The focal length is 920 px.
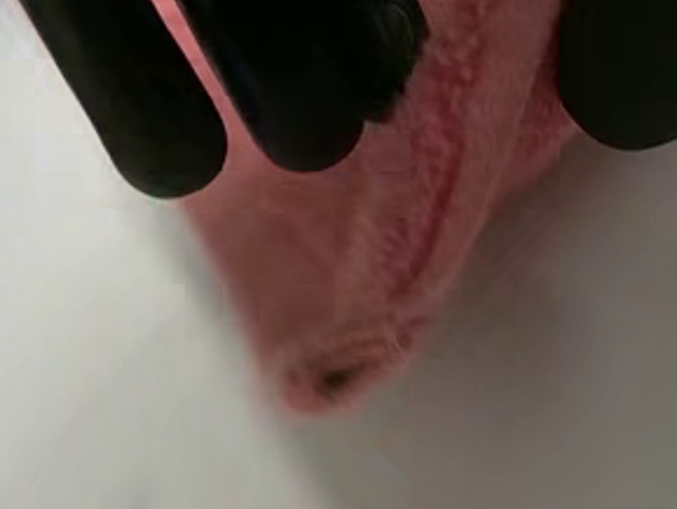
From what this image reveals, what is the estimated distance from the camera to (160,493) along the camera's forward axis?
0.521 feet

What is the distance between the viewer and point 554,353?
13.9 centimetres

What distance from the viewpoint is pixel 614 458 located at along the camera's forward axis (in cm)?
12.8

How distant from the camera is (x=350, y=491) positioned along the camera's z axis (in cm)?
14.4

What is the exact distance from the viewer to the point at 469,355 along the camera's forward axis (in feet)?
0.48

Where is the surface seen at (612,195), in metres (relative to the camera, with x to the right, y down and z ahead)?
(0.045, -0.010, 0.148)

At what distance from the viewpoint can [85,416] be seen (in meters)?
0.17

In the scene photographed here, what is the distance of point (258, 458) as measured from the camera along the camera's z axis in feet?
0.51

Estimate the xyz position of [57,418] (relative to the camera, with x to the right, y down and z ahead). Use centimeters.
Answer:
(-5.2, 3.0, 17.8)

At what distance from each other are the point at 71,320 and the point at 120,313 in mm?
12

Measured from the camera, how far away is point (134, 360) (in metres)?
0.18

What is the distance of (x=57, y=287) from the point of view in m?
0.20

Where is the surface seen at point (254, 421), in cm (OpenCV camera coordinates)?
(-1.4, 2.8, 15.9)

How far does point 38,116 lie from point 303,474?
0.14 m

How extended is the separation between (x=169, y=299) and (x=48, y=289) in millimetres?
34

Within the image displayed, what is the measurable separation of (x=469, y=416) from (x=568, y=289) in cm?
2.5
